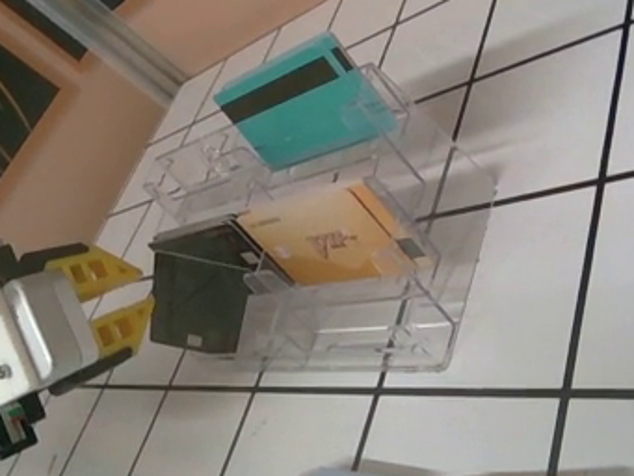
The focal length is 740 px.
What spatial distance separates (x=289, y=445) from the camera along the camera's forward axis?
379 millimetres

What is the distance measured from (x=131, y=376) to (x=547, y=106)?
355 mm

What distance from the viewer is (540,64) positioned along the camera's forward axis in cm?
40.1

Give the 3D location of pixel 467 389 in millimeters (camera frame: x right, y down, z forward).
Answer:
(64, 64, 314)

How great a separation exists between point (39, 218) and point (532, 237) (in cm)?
62.4

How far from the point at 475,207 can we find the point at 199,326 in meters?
0.175

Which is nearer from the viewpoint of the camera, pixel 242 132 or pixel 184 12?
pixel 242 132

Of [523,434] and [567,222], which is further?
[567,222]

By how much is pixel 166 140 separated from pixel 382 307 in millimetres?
500

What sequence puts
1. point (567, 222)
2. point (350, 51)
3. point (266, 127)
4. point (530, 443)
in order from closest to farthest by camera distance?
point (530, 443), point (567, 222), point (266, 127), point (350, 51)

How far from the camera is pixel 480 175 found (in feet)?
1.263

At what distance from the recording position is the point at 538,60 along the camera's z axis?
403mm

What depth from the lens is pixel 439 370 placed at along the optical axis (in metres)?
0.332

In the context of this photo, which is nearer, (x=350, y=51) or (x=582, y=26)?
(x=582, y=26)

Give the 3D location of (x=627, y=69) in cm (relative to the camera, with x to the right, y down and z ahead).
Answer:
(15.0, -8.1, 34.9)

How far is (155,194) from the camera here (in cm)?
56.4

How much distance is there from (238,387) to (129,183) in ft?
1.461

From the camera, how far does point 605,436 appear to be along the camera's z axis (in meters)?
0.259

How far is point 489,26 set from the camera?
1.509ft

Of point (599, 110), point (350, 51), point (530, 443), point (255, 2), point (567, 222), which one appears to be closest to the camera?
point (530, 443)

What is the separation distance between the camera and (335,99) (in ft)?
1.102

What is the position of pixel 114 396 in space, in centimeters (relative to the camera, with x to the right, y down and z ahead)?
(-15.1, 11.8, 55.2)

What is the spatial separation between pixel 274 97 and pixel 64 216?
1.771 feet
